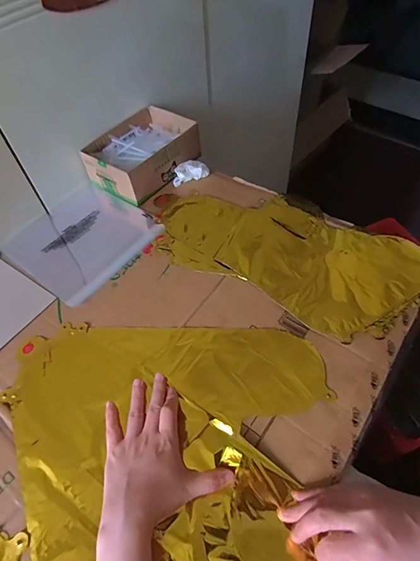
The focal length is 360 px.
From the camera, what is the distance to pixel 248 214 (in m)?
0.599

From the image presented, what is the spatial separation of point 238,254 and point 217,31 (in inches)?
49.07

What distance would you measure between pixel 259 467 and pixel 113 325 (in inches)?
10.17

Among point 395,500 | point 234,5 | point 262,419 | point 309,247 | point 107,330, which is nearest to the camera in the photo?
point 395,500

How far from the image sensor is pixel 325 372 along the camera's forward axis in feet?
1.437

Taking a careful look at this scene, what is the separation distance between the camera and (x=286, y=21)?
128.7cm

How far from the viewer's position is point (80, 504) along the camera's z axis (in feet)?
1.222

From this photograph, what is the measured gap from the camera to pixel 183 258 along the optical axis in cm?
55.6

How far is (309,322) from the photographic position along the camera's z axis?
1.569 feet

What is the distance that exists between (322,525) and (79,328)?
36.3 centimetres

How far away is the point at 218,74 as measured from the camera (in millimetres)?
1493

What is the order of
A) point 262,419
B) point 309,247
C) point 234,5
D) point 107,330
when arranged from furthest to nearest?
point 234,5 → point 309,247 → point 107,330 → point 262,419

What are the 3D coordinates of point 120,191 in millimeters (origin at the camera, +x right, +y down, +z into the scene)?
(-160, -158, 640)

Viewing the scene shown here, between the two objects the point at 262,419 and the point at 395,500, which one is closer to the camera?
the point at 395,500

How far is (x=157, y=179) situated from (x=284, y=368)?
0.394 m

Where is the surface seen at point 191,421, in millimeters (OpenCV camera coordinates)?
(-21, 162, 412)

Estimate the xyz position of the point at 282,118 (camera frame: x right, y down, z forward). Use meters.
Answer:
(0.307, -0.688, 1.529)

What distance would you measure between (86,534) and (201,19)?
0.854 meters

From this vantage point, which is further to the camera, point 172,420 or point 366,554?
point 172,420

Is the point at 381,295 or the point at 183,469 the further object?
the point at 381,295

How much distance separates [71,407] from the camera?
0.426 m

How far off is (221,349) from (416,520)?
0.254 m

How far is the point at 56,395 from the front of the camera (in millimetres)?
436
